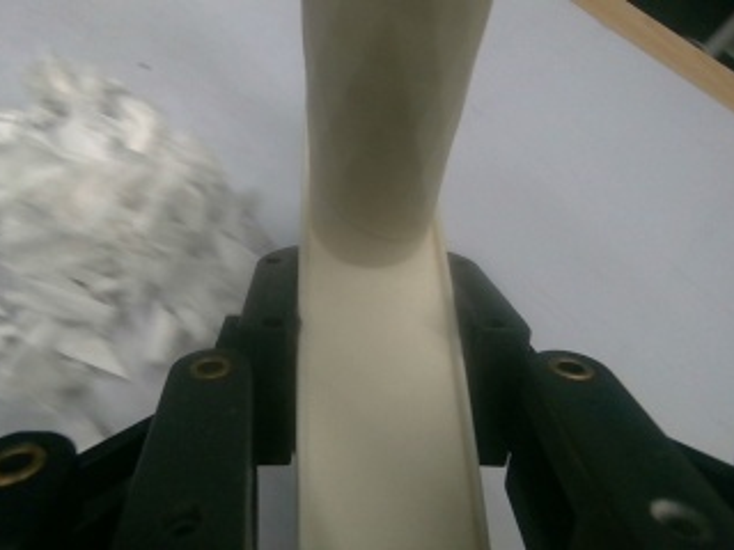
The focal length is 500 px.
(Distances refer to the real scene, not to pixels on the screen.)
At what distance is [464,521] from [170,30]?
0.808 ft

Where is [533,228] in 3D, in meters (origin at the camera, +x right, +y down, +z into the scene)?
(0.073, -0.021, 0.228)

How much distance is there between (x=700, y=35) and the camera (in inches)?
54.61

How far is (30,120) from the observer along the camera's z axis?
0.184m

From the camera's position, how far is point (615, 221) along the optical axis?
0.245 m

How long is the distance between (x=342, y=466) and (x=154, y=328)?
107mm

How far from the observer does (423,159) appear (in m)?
0.082

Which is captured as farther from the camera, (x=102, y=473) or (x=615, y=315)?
(x=615, y=315)

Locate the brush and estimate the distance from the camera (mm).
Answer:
(386,379), 82 mm

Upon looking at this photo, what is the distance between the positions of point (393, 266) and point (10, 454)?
2.59 inches

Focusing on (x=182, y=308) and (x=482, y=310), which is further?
(x=182, y=308)

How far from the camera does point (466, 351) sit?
8.4 centimetres

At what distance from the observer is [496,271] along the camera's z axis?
0.209 metres

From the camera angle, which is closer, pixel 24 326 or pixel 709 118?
pixel 24 326

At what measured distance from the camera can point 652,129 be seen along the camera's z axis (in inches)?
11.49

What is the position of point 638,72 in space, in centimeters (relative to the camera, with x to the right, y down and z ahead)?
(16.6, -12.5, 32.1)

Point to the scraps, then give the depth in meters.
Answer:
(72, 241), 0.163 meters

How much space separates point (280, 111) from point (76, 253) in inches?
4.30

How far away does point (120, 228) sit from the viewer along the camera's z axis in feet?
0.558
